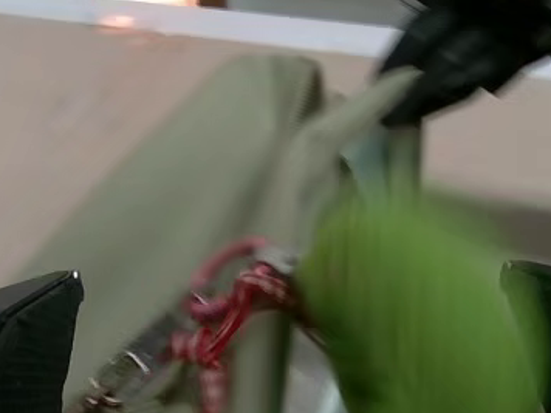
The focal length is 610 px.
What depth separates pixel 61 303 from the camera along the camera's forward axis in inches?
3.59

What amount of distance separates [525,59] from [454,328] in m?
0.189

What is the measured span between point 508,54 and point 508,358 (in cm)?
18.6

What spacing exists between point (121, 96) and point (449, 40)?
13.71 inches

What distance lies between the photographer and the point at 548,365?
0.087 metres

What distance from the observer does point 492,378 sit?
83mm

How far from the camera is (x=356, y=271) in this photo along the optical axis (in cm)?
9.5

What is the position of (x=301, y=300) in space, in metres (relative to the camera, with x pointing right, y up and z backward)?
(0.004, -0.016, -0.104)

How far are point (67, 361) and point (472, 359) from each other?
0.199 feet

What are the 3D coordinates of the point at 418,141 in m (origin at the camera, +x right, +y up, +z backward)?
(0.052, 0.024, -0.230)

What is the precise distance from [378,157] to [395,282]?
0.127 meters

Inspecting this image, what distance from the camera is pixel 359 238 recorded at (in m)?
0.097

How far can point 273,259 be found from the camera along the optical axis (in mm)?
111

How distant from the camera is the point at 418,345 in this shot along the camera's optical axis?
0.088 m

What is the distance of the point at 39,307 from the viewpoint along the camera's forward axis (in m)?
0.082

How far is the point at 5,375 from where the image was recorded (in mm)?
69

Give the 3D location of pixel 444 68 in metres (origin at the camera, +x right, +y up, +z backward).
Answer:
(0.062, 0.051, -0.234)
